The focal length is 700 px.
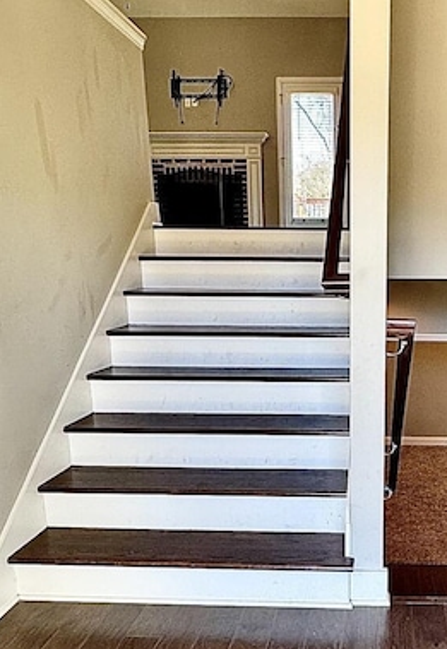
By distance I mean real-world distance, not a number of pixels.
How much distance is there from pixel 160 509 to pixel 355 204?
133 cm

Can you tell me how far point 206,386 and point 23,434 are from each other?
2.58 ft

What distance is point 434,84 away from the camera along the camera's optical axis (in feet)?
10.4

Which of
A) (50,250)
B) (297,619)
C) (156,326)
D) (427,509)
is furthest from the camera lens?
(427,509)

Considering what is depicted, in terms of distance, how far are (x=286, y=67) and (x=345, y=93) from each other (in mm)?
5777

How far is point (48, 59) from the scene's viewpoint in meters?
3.10

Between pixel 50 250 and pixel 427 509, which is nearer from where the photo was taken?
pixel 50 250

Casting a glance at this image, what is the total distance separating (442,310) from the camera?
15.4 ft

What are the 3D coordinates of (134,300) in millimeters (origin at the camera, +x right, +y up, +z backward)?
(-438, 101, -3743)

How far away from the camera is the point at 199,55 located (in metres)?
8.09

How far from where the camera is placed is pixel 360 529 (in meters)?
2.25

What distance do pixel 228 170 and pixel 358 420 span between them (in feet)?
20.4

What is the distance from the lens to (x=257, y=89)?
314 inches

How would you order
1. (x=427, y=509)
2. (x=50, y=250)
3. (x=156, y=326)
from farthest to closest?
(x=427, y=509), (x=156, y=326), (x=50, y=250)

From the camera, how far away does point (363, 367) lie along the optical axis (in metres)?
2.23

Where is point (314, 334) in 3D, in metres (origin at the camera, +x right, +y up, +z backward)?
(0.44, -0.06, -3.28)

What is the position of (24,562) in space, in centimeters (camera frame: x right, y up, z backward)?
(-68, -84, -246)

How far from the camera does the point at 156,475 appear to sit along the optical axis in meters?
2.78

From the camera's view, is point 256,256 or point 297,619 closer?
point 297,619

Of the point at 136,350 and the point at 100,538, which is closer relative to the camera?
the point at 100,538

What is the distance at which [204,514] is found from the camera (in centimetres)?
259

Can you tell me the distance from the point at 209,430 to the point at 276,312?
93 centimetres

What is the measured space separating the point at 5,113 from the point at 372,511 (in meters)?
1.92
